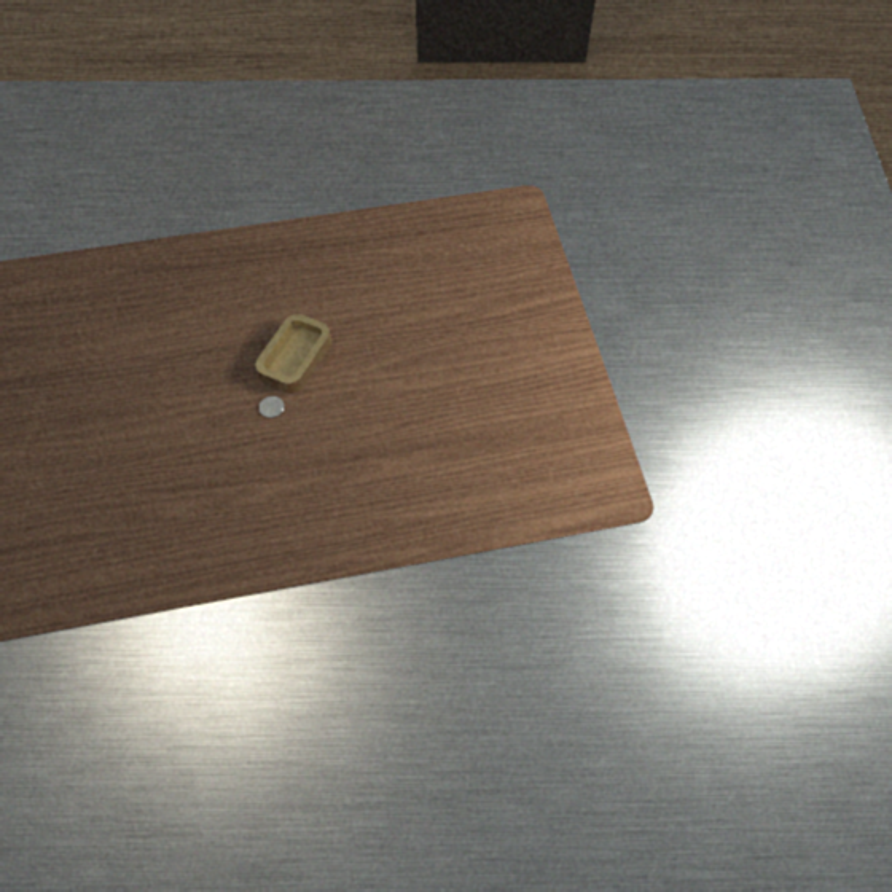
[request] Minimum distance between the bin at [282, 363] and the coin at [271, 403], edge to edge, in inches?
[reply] 0.4
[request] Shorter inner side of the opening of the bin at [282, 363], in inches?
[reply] 1.4
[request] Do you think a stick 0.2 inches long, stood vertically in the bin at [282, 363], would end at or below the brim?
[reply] yep
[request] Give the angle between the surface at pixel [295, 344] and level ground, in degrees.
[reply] 1
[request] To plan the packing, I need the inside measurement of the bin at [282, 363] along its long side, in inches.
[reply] 2.5
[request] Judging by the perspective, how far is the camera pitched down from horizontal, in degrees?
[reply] 60
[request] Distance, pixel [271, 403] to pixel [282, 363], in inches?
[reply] 1.7
